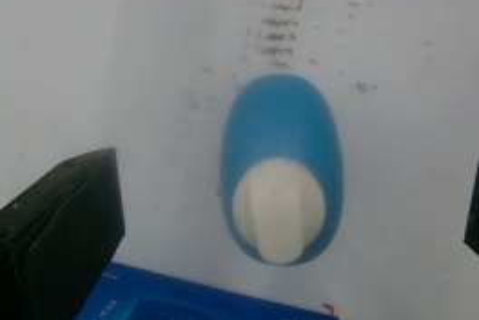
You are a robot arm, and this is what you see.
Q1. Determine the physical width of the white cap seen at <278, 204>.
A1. approximately 3.4 centimetres

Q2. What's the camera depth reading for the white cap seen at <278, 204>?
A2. approximately 13.5 centimetres

